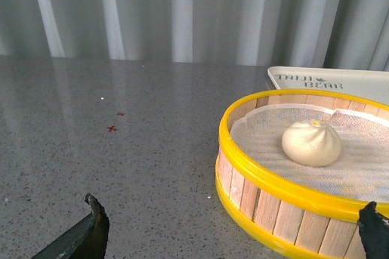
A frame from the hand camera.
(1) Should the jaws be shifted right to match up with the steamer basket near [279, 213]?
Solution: yes
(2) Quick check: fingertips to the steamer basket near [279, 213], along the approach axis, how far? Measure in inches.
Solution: about 3.7 in
